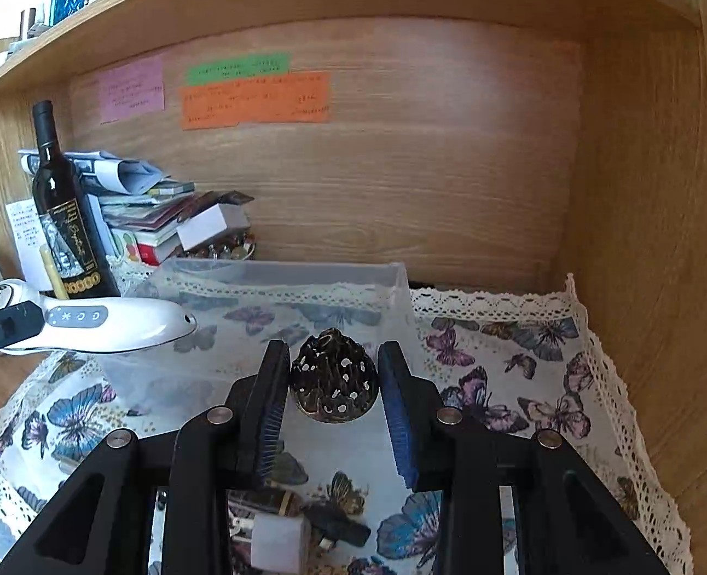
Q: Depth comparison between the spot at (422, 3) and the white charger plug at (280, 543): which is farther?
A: The spot at (422, 3), it's more distant.
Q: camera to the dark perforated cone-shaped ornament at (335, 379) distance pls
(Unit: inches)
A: About 4 in from the camera.
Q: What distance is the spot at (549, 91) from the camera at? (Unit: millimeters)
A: 299 mm.
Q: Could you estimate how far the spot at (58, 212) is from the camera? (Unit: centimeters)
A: It's roughly 27 cm from the lens.
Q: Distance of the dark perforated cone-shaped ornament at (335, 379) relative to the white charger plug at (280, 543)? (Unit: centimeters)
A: My estimate is 12 cm.
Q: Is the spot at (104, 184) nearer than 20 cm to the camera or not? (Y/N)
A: N.
